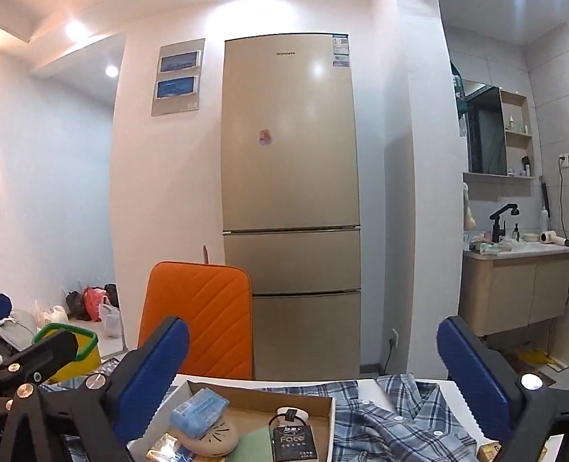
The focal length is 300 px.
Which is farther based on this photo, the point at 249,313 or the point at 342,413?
the point at 249,313

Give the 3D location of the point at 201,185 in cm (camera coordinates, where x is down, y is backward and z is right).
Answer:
(-25.4, -163.3, -47.4)

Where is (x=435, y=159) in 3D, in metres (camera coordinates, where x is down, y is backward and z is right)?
(-0.306, -1.118, 0.632)

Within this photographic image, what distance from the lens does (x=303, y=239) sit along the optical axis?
1.10 m

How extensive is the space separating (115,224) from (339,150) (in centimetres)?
145.3

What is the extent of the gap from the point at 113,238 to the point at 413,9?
2150mm

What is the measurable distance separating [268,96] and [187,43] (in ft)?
3.32

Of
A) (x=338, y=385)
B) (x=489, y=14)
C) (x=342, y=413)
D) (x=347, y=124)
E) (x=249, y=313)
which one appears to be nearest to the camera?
(x=342, y=413)

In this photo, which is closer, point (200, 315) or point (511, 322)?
point (200, 315)

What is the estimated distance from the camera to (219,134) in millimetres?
1602

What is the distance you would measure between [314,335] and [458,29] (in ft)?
6.99

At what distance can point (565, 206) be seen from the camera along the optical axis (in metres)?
1.24

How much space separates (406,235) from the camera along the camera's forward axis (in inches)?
49.42

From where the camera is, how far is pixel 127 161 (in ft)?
5.42

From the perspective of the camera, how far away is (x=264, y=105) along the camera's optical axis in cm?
107.3

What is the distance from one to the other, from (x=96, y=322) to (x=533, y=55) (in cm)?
438.5

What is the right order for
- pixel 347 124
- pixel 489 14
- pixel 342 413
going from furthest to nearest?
pixel 489 14 → pixel 347 124 → pixel 342 413

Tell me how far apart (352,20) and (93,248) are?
333.9 centimetres

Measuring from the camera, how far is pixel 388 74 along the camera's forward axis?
1.32m

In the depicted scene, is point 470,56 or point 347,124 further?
point 470,56

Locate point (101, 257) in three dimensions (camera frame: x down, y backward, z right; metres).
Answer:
(0.304, -3.018, -2.170)

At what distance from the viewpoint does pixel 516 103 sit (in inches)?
55.70

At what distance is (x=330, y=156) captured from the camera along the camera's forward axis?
3.525ft
